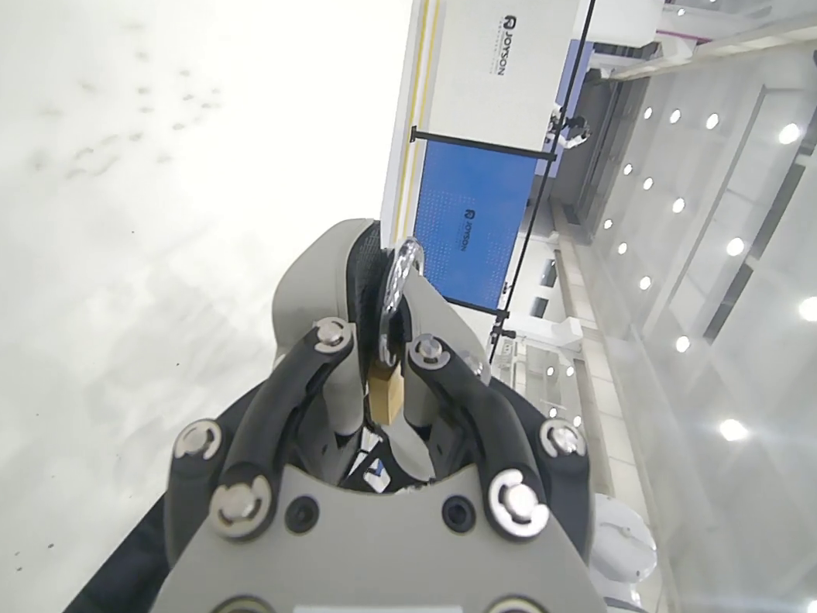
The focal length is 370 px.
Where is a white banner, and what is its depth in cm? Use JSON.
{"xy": [509, 3], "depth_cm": 278.5}
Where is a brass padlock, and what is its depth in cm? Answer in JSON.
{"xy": [385, 381], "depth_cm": 11.5}
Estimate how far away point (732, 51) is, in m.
3.764
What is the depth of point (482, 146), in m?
3.291
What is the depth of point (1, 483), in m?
0.176
